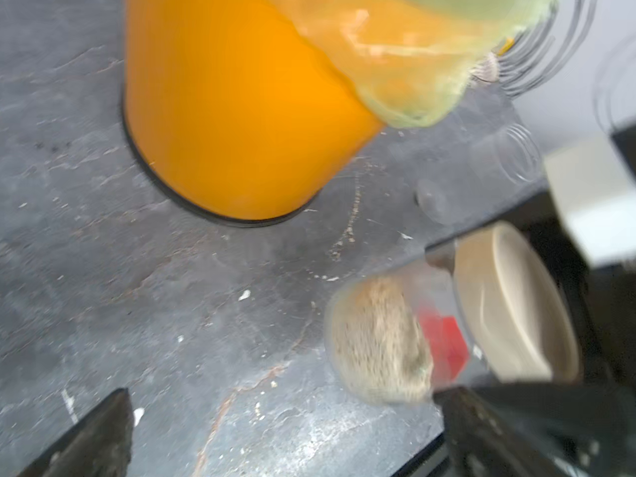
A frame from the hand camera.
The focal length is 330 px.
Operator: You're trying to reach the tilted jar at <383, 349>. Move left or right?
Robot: right
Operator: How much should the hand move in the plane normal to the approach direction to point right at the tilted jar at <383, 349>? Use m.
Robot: 0.056 metres right, 0.070 metres down
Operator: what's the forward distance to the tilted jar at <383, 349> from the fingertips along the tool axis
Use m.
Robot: 0.079 metres
